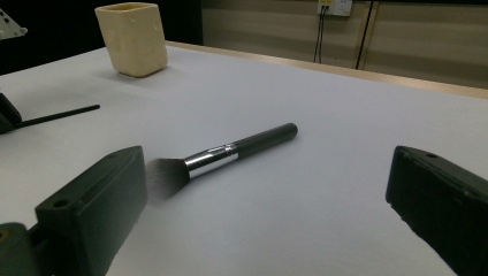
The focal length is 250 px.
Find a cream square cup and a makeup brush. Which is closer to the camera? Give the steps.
Cream square cup: pixel (129, 20), depth ≈ 38.5 cm
Makeup brush: pixel (169, 173), depth ≈ 21.0 cm
Comparison: 21.0 < 38.5
Closer: makeup brush
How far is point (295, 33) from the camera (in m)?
1.47
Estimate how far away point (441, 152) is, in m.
0.25
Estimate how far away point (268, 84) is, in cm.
40.1
